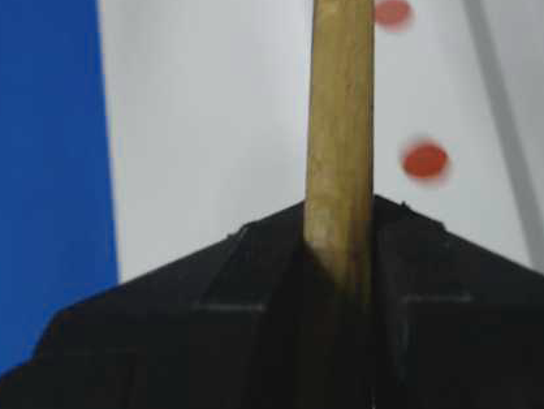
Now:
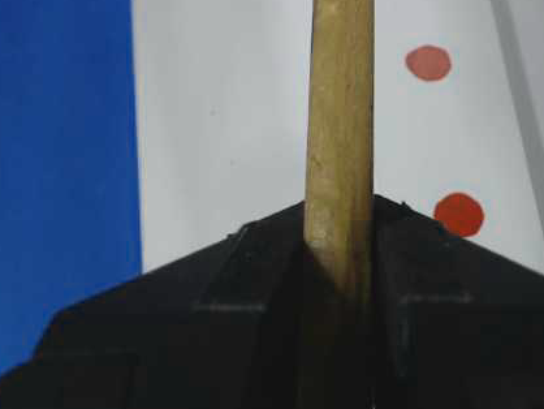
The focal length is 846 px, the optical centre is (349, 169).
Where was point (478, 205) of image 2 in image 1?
[444, 151]
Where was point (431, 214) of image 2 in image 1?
[398, 161]
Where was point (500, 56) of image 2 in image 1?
[463, 7]
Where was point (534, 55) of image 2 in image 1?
[497, 7]
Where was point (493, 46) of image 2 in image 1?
out of view
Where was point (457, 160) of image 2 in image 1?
[422, 109]
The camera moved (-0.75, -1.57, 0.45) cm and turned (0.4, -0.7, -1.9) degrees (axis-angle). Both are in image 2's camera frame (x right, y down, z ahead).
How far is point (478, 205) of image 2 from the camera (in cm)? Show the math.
In image 1: (444, 151)
Lens distortion: small
With the camera's turn undone = (444, 151) rotated by (-0.4, 0.7, 1.9) degrees = (455, 160)
Disparity in y = 160 - 205 = -45 px
Pixels from centre = 160 - 169 = -9 px
Depth = (focal length * move down - pixels from centre * move ahead) / disparity = (846 * (-1.57) - (-9) * 0.45) / (-45) = (-1328.22 - (-4.05)) / (-45) = -1324.17 / (-45) = 29.4 cm
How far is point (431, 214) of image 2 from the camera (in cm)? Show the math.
In image 1: (398, 161)
Lens distortion: small
With the camera's turn undone = (398, 161) rotated by (-0.4, 0.7, 1.9) degrees = (409, 169)
Disparity in y = 169 - 214 = -45 px
Pixels from centre = 169 - 169 = 0 px
Depth = (focal length * move down - pixels from centre * move ahead) / disparity = (846 * (-1.57) - 0 * 0.45) / (-45) = (-1328.22 - 0) / (-45) = -1328.22 / (-45) = 29.5 cm
